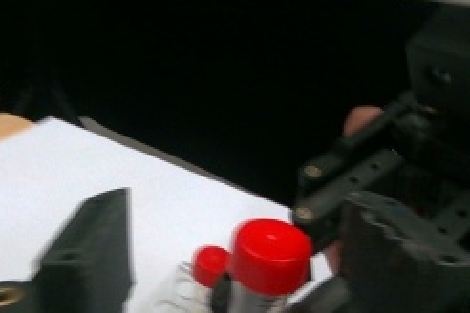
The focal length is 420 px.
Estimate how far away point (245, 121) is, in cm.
104.4
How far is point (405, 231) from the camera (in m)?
0.079
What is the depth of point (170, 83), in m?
1.145
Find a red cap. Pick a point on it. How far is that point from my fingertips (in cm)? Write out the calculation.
Where the fingertips would meet: at (233, 234), depth ≈ 11.4 cm
Red cap: at (274, 247), depth ≈ 11.0 cm
Forward = object depth − fingertip depth = 11.0 − 11.4 = -0.4 cm
Right of the fingertips ≈ 1.0 cm
Down from the fingertips ≈ 0.3 cm
Total distance = √(forward² + right² + down²) = √((-0.4)² + 1.0² + 0.3²) = 1.1 cm
